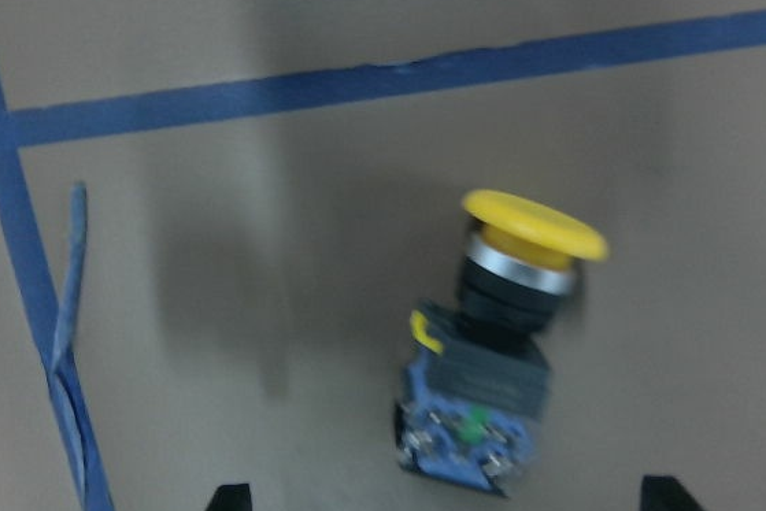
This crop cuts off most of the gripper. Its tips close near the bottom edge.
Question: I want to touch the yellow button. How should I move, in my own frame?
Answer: right 2.3 cm / up 6.6 cm / forward 1.0 cm

